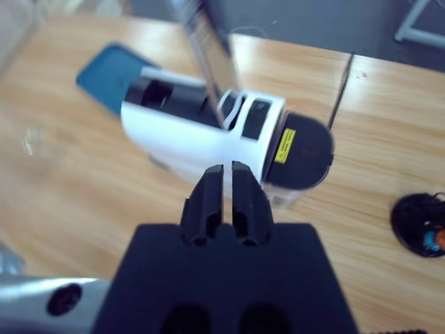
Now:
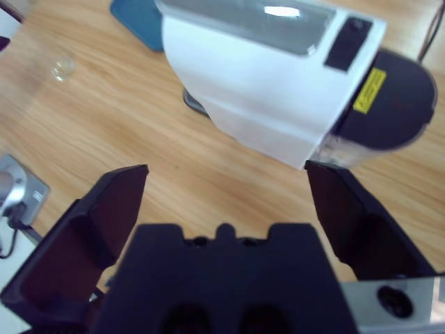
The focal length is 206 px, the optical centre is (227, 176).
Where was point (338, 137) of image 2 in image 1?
[268, 183]
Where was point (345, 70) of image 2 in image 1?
[256, 139]
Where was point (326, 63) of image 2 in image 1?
[243, 135]
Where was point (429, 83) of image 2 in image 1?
[327, 135]
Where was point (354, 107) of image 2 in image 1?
[275, 160]
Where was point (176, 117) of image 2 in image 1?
[144, 173]
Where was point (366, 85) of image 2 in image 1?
[282, 142]
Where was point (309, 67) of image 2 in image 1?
[231, 139]
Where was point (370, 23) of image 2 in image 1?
[269, 104]
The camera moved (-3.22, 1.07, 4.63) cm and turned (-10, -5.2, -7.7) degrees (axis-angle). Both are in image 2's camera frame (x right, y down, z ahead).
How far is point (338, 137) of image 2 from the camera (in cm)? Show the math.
In image 1: (268, 183)
Lens distortion: small
Corrected for the turn = (268, 183) rotated by (10, 5.2, 7.7) degrees = (289, 154)
Parallax in x = 289 - 338 = -49 px
Pixels from centre = 289 - 227 = 62 px
Depth = (focal length · move right - pixels from centre · move ahead) / parallax = (206 · (-3.22) - 62 · 4.63) / (-49) = (-663.32 - 287.06) / (-49) = -950.38 / (-49) = 19.4 cm
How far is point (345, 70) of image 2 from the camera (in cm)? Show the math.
In image 1: (256, 139)
Lens distortion: small
Corrected for the turn = (256, 139) rotated by (10, 5.2, 7.7) degrees = (285, 105)
Parallax in x = 285 - 345 = -60 px
Pixels from centre = 285 - 227 = 58 px
Depth = (focal length · move right - pixels from centre · move ahead) / parallax = (206 · (-3.22) - 58 · 4.63) / (-60) = (-663.32 - 268.54) / (-60) = -931.86 / (-60) = 15.5 cm
